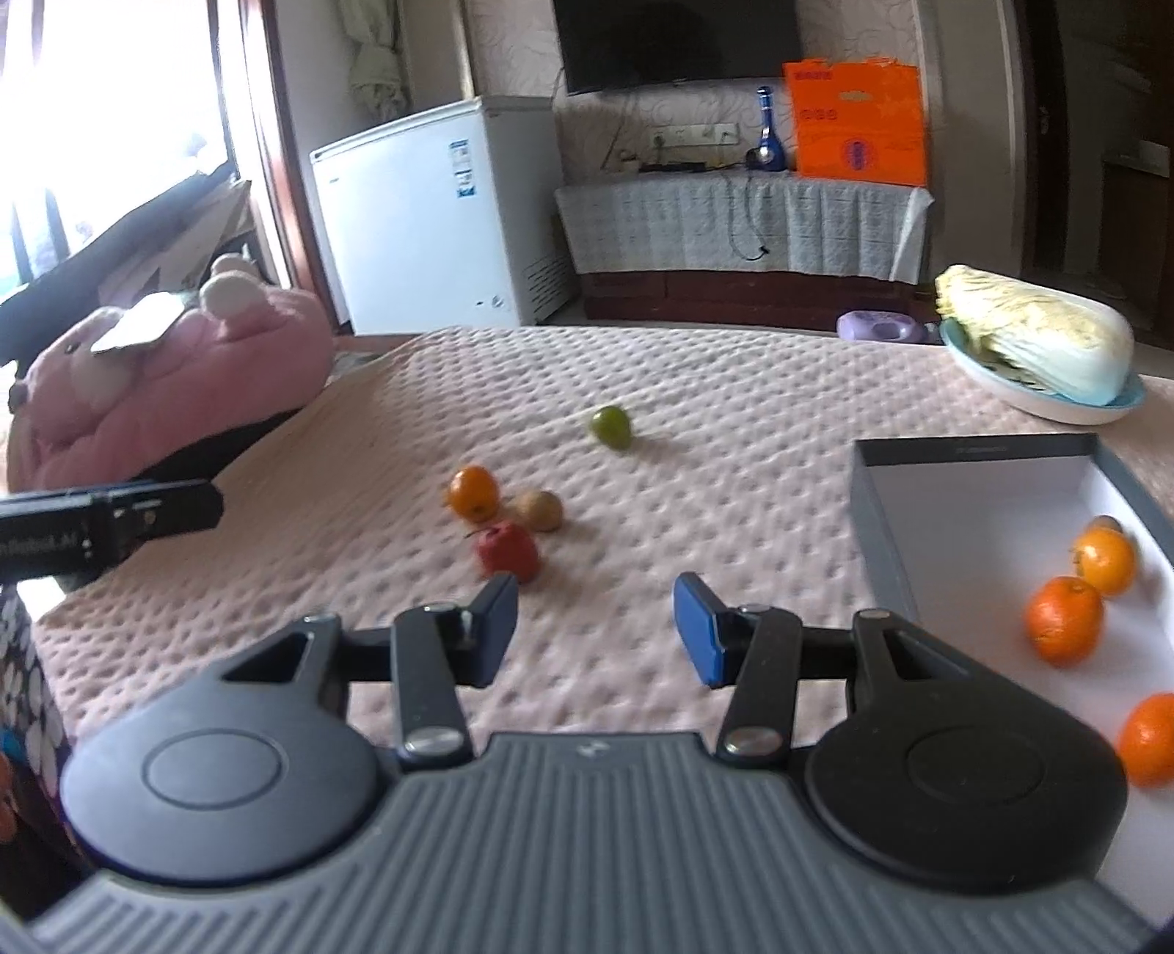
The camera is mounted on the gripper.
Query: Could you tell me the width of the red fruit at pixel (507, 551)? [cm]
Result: 2.9 centimetres
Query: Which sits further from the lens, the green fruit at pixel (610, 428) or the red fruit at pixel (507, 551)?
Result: The green fruit
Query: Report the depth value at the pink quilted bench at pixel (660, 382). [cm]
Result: 43.4 centimetres
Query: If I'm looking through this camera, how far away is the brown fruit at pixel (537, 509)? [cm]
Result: 29.1 centimetres
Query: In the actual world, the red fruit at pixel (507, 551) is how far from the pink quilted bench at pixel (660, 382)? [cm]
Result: 22.5 centimetres
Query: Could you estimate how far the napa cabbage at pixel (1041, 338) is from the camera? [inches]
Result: 12.3 inches
